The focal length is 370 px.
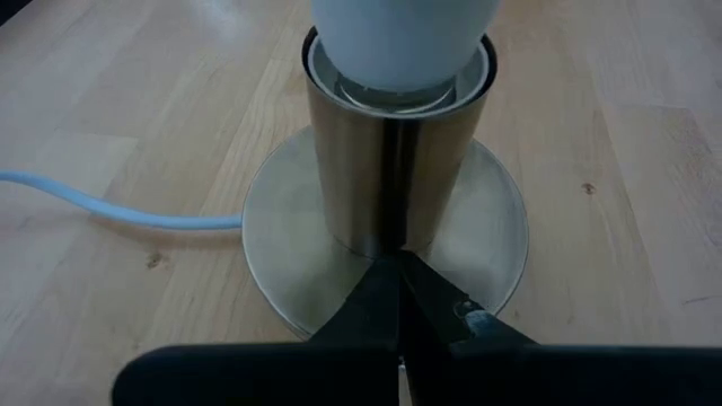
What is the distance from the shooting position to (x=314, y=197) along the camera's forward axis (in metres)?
0.135

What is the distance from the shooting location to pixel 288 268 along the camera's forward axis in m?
0.120

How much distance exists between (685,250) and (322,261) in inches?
5.42

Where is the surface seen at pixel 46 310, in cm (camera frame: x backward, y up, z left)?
(-12.3, -3.6, 10.8)

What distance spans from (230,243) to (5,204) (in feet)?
0.314

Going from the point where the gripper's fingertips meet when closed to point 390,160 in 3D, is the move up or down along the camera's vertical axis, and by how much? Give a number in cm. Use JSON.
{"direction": "up", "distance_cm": 2.9}

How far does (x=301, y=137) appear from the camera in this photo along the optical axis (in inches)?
6.04

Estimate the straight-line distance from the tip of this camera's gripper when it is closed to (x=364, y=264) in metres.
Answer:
0.014

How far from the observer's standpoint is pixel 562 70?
0.196 meters

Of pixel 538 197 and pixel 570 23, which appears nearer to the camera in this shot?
pixel 538 197

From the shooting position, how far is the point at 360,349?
36 millimetres

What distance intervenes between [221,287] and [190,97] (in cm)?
10.5

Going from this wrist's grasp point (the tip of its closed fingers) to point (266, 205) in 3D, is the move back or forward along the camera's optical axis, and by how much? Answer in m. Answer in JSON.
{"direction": "forward", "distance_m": 0.025}

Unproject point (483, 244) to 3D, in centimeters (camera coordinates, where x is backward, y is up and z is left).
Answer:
(-13.1, -1.4, -4.3)

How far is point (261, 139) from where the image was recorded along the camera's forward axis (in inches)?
6.56

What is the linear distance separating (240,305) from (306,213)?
0.126 feet

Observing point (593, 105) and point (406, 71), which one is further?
point (593, 105)

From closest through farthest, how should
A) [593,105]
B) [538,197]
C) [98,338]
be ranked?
[98,338]
[538,197]
[593,105]

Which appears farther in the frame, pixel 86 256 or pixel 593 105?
pixel 593 105

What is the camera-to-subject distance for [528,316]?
0.124 meters

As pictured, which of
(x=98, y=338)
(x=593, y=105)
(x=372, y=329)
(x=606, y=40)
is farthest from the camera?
(x=606, y=40)

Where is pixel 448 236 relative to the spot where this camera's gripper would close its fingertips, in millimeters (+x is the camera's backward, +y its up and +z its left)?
(-21, 8, -20)

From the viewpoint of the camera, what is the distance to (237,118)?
0.569 ft

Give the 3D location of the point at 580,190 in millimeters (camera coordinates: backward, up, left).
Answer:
(-153, 7, -91)

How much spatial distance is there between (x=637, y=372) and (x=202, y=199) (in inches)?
5.80

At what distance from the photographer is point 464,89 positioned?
0.259ft

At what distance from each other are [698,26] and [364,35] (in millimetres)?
267
